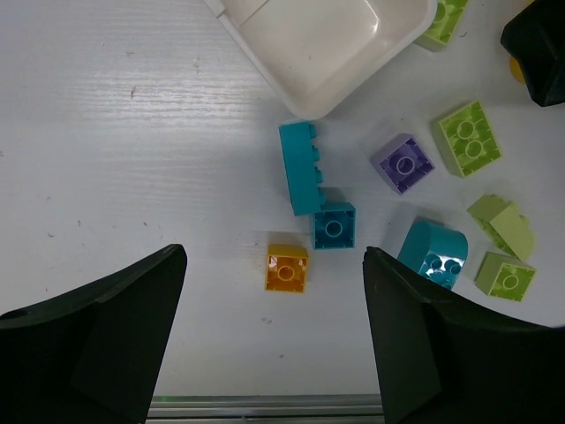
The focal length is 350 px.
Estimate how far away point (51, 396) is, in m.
0.07
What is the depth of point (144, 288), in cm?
11.0
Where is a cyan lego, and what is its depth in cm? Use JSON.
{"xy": [434, 251], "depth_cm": 25.0}
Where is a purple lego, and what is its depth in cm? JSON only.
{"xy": [401, 162], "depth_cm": 25.0}
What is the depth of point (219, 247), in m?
0.28
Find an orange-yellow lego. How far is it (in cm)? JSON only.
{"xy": [287, 261], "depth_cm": 27.0}
